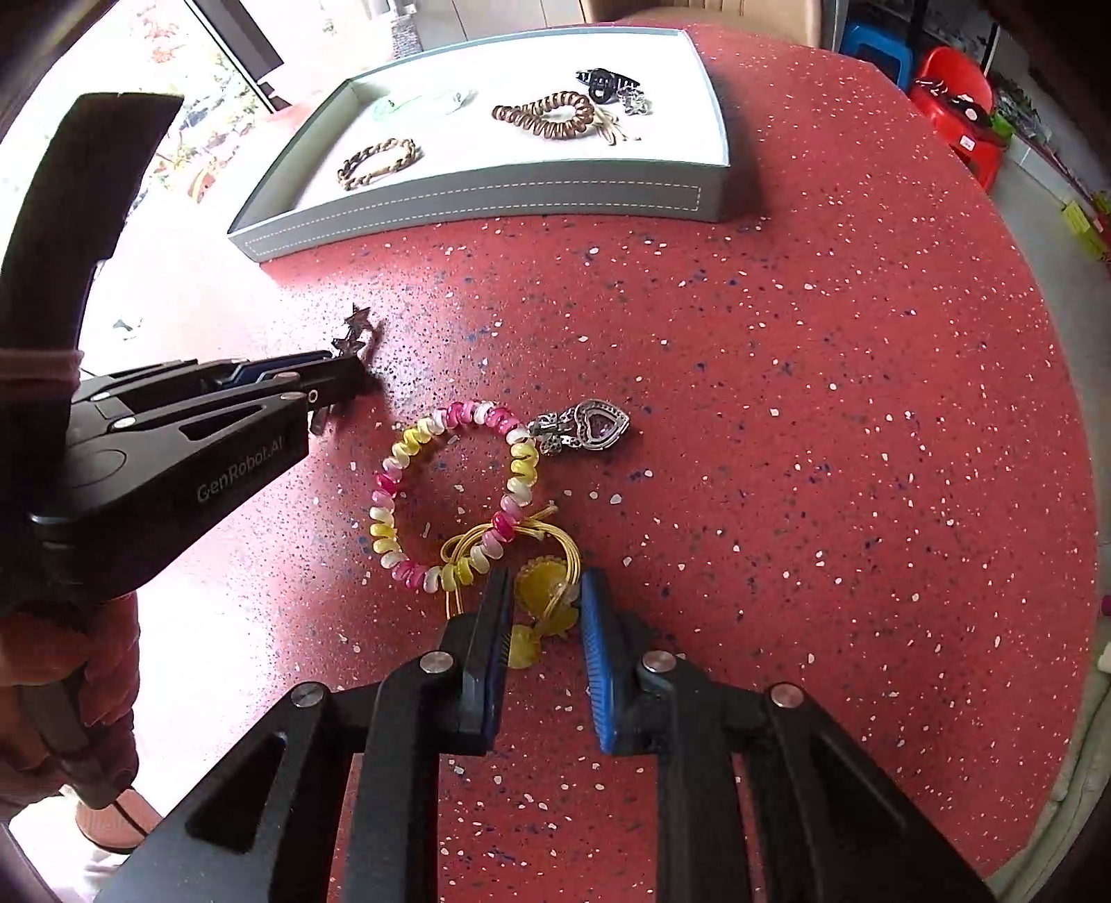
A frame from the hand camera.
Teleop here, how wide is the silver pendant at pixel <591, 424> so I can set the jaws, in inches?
0.7 in
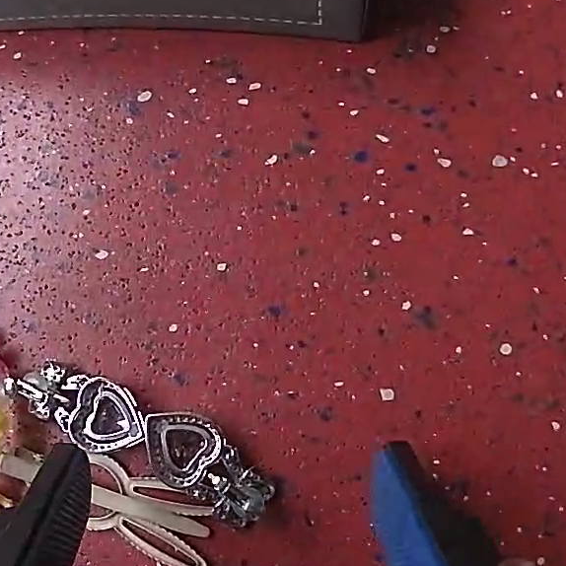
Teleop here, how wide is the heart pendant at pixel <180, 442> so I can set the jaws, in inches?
0.7 in
